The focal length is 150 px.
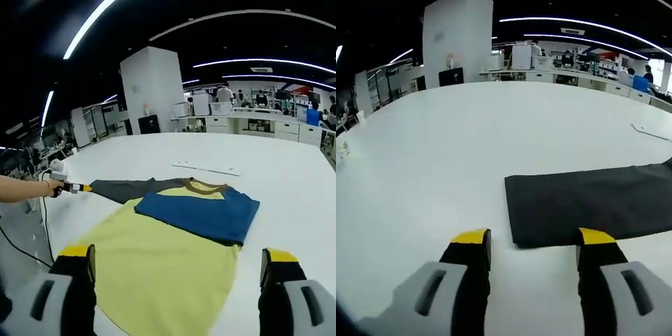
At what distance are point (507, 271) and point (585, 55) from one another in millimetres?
6396

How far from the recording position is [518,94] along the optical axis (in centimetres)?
55.8

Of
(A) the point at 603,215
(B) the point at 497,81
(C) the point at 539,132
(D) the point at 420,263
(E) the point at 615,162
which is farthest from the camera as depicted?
(B) the point at 497,81

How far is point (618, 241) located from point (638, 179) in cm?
11.5

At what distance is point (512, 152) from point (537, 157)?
3.8cm

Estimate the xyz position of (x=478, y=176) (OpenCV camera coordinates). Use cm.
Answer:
(-3.4, 1.2, 19.6)

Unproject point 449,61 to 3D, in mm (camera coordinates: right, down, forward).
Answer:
(-952, -1640, 1886)

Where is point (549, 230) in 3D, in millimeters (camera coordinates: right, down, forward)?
(40, 57, 127)

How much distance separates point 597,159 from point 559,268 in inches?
7.05

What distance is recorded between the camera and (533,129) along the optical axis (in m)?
0.296

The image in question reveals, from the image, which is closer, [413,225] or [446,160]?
[413,225]

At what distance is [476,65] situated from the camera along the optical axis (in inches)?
85.62

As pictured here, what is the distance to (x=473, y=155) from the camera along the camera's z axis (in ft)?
0.775

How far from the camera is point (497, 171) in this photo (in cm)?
20.1

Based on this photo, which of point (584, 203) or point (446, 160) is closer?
point (584, 203)

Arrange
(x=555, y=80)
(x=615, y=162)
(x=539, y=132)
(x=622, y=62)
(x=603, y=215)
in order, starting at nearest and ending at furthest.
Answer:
(x=603, y=215) → (x=615, y=162) → (x=539, y=132) → (x=555, y=80) → (x=622, y=62)

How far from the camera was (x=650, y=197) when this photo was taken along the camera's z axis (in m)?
0.131

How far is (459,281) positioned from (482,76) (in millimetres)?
2751

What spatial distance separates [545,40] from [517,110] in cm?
650.7

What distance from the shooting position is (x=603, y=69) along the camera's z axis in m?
3.662

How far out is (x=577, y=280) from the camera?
89 mm

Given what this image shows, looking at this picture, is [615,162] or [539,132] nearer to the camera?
[615,162]

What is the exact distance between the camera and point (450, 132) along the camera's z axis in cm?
31.0
